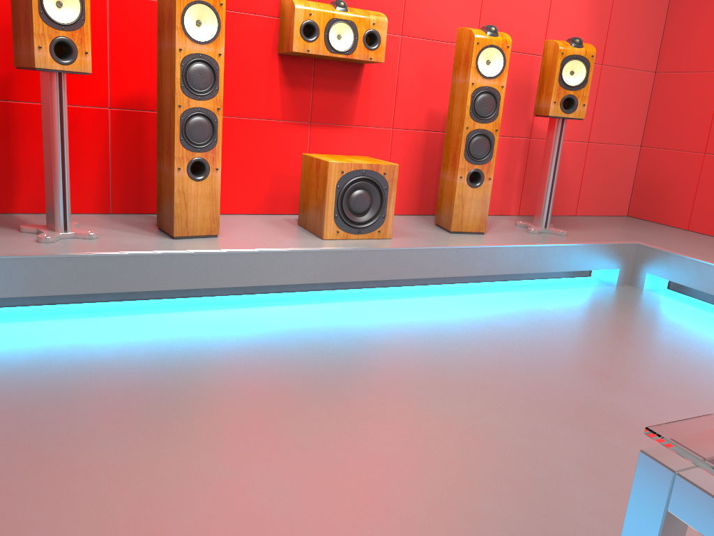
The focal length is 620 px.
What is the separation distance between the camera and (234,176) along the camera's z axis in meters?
3.22

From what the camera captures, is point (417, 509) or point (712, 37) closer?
point (417, 509)

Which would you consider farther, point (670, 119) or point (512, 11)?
point (670, 119)

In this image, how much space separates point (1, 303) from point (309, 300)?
47.9 inches

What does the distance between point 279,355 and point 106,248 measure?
819mm

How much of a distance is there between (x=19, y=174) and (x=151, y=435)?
70.5 inches

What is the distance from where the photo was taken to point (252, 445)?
158cm

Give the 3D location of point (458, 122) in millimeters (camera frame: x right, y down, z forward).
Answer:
(523, -749, 3188)

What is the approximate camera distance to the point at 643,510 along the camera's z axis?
37 centimetres

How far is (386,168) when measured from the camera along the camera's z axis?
9.47 feet

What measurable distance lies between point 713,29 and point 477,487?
12.0 ft

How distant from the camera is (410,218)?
3610mm

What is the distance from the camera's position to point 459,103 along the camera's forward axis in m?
3.18

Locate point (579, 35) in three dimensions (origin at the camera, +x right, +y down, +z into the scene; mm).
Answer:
(1405, -1467, 3901)

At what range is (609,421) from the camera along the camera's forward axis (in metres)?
1.87

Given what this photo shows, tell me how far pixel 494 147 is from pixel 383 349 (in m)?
1.43

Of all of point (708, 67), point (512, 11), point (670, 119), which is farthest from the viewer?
point (670, 119)

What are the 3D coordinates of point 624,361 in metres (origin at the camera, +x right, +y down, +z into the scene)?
(1.03, 0.36, 2.37)

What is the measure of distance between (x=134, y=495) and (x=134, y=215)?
76.5 inches

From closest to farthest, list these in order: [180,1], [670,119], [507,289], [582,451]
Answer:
[582,451] < [180,1] < [507,289] < [670,119]

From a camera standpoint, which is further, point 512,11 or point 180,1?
point 512,11

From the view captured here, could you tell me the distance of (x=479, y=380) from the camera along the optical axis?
2086mm

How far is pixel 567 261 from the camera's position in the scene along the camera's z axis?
3.29 metres
